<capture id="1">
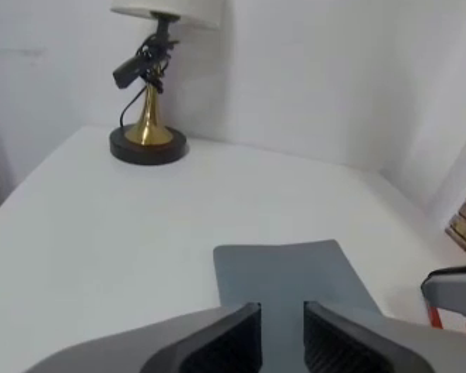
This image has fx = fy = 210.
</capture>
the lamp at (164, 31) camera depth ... 276 mm
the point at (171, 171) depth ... 340 mm
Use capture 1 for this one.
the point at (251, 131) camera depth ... 482 mm
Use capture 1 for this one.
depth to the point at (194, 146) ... 437 mm
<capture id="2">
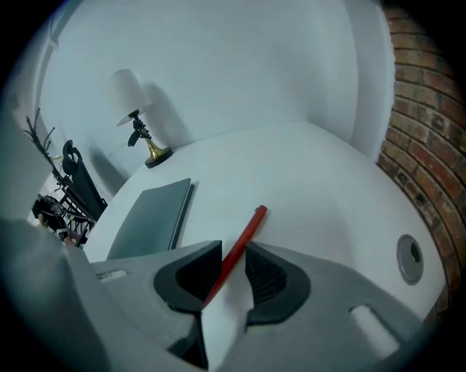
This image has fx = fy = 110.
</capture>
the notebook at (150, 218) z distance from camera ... 171 mm
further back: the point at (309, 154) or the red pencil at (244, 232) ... the point at (309, 154)
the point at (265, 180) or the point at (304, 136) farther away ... the point at (304, 136)
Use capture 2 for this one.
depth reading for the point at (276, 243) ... 113 mm
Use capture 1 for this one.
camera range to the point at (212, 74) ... 409 mm
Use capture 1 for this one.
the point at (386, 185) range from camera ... 506 mm
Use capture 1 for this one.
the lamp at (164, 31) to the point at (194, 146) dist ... 216 mm
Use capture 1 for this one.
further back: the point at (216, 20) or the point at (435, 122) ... the point at (435, 122)
